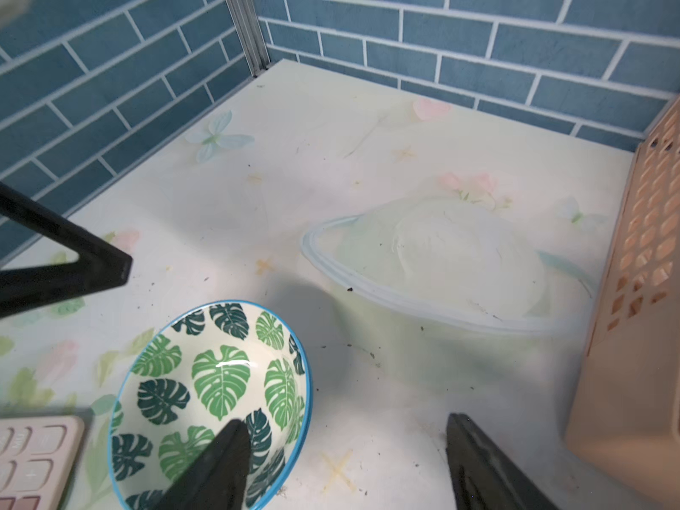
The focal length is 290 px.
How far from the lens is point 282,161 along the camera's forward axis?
1.299 ft

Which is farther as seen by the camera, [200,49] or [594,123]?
[200,49]

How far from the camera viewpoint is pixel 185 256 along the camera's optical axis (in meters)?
0.325

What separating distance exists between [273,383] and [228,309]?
2.45 inches

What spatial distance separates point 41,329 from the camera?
0.296m

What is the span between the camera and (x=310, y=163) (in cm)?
38.7

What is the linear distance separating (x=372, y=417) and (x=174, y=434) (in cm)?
14.0

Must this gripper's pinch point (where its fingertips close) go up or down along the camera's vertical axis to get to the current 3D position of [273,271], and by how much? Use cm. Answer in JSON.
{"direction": "up", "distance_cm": 3.6}

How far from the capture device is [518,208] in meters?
0.304

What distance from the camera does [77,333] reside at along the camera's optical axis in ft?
0.944

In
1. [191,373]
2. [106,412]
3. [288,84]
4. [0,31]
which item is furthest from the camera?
[288,84]

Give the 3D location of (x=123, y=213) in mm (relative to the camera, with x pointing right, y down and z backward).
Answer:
(-287, -51, -381)

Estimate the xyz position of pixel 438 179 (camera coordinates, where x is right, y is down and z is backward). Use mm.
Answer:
(117, -83, -342)

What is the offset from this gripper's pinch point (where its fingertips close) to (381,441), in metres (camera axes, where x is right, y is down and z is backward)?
(0.030, 0.073, -0.112)

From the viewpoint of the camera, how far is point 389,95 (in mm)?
453

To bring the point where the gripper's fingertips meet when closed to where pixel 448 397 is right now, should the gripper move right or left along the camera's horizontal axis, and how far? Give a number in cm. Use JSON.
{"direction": "right", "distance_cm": 8.2}

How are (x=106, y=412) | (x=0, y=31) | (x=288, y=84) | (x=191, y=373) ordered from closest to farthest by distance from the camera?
(x=191, y=373) → (x=106, y=412) → (x=0, y=31) → (x=288, y=84)

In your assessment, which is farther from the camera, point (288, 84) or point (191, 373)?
point (288, 84)

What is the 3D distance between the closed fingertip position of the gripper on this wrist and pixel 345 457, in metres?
0.137

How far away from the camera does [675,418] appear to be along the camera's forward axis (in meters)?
0.120

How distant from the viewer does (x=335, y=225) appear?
1.054 ft

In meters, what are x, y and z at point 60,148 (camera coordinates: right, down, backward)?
(-0.402, -0.143, -0.415)

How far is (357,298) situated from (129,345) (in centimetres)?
22.4

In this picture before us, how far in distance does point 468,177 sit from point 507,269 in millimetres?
121

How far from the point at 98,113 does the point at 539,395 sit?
63.1 centimetres

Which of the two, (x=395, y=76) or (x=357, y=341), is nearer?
(x=357, y=341)

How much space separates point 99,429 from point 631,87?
0.599 m
